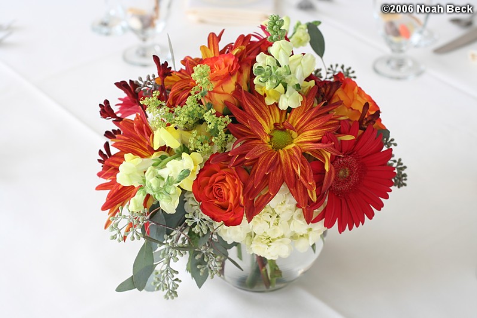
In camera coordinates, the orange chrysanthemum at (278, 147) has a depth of 0.714 m.
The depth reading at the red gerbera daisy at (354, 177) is 0.719 m.
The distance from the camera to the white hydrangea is 0.736 m.
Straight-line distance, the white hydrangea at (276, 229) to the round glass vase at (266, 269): 0.093 m.
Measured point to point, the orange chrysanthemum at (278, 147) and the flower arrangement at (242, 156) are 0.035 m apart.
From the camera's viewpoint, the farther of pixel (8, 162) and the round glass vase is pixel (8, 162).
